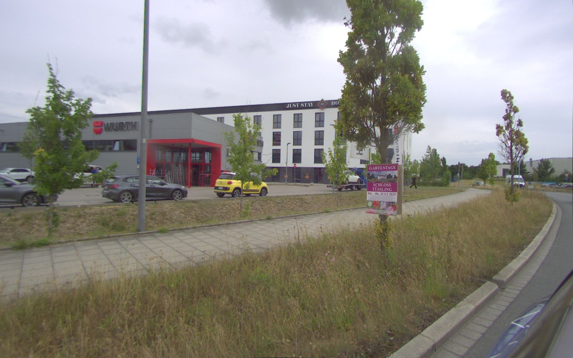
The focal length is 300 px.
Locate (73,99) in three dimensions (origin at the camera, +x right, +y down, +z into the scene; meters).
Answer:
(-6.47, -2.26, 9.17)

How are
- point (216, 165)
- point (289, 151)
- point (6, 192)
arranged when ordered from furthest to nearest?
point (289, 151), point (216, 165), point (6, 192)

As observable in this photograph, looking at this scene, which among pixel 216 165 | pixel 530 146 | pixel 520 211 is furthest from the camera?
pixel 216 165

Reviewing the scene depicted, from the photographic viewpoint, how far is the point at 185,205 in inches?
605

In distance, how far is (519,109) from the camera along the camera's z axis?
45.6 feet

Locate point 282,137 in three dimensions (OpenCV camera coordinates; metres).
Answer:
(0.02, -6.83, 55.54)

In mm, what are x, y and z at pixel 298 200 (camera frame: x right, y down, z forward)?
(1120, 1707, 21273)

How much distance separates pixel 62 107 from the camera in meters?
9.00

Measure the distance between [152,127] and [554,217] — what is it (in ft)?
95.3

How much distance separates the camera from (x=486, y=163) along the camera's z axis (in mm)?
59681

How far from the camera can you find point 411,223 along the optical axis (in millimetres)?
7825

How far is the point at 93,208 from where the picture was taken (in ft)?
43.0

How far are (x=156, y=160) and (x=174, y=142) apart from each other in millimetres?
3307

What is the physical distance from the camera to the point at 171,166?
3106 cm

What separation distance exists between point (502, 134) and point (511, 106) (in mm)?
1365

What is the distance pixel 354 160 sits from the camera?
168 feet

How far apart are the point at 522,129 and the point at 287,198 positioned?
13534 millimetres

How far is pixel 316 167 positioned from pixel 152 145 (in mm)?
31392

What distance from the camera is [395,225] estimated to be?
7580 mm

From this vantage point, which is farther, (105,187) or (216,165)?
(216,165)

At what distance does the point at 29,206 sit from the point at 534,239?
17052mm

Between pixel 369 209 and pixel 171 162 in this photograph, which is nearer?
pixel 369 209

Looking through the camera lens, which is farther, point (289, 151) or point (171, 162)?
point (289, 151)
